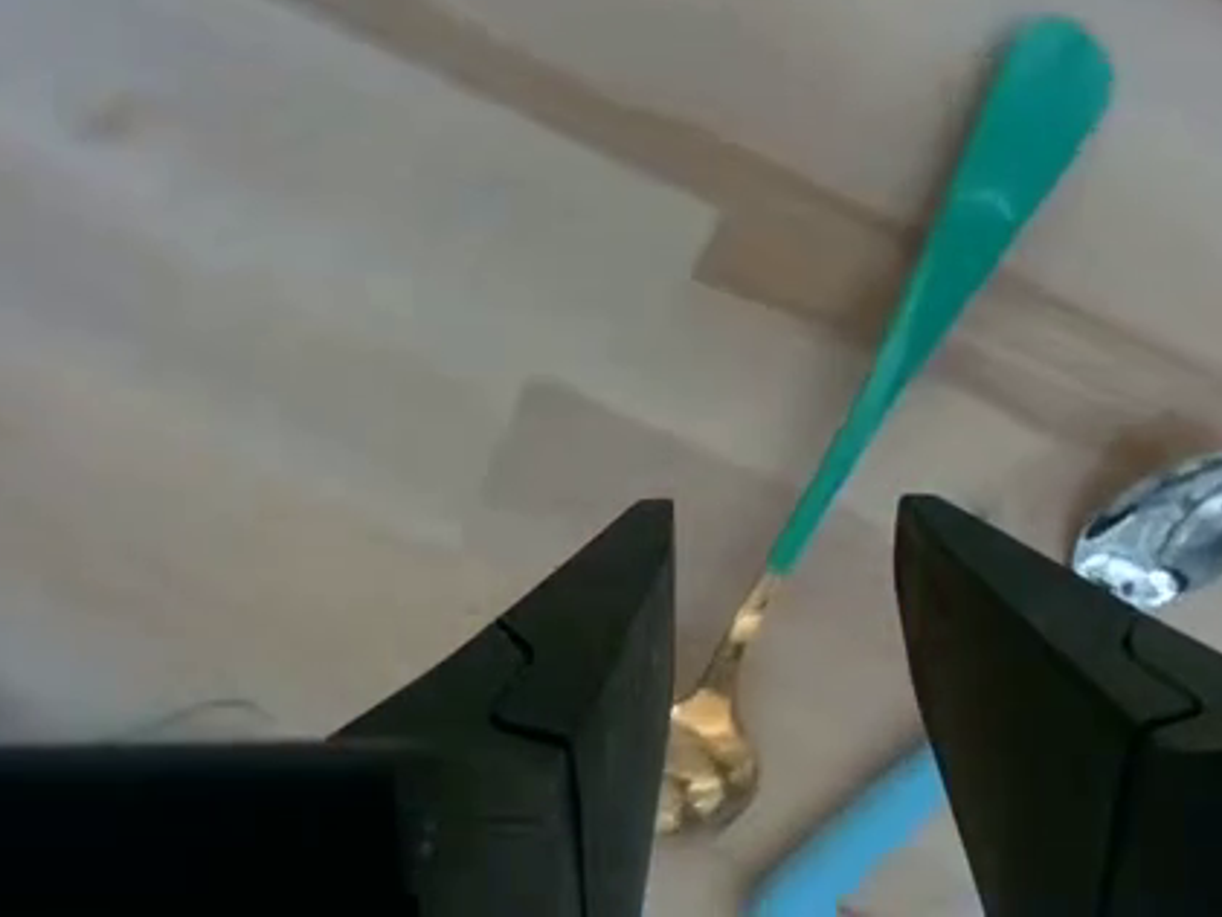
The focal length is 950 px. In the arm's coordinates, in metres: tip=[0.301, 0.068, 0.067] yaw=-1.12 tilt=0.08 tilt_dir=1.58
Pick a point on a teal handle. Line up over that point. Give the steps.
Teal handle: pixel (1052, 85)
Where the gripper would land: (798, 351)
Gap right in the image ≈ 0.044 m
Gap up in the image ≈ 0.051 m
Image right, in the arm's axes = (cos(yaw), sin(yaw)) = (cos(-1.12), sin(-1.12)) = (0.436, -0.900)
Image up, in the arm's axes = (-sin(yaw), cos(yaw)) = (0.900, 0.436)
Move = gap right × image right + gap up × image up = 0.044 × (0.436, -0.900) + 0.051 × (0.900, 0.436) = (0.065, -0.017) m
Goal = tip + move = (0.301, 0.068) + (0.065, -0.017) = (0.366, 0.051) m
Length of the move = √(0.065² + (-0.017)²) = 0.067 m
Already lined up (within 0.02 m)? 0.067 ≥ 0.02, so no
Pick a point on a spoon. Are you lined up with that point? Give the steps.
Spoon: pixel (1188, 523)
Where the gripper would land: (798, 351)
Gap right in the image ≈ 0.081 m
Gap up in the image ≈ -0.035 m
Image right, in the arm's axes = (cos(yaw), sin(yaw)) = (cos(-1.12), sin(-1.12)) = (0.436, -0.900)
Image up, in the arm's axes = (-sin(yaw), cos(yaw)) = (0.900, 0.436)
Move = gap right × image right + gap up × image up = 0.081 × (0.436, -0.900) + (-0.035) × (0.900, 0.436) = (0.004, -0.088) m
Goal = tip + move = (0.301, 0.068) + (0.004, -0.088) = (0.305, -0.020) m
Length of the move = √(0.004² + (-0.088)²) = 0.088 m
Lined up (within 0.02 m)? 0.088 ≥ 0.02, so no
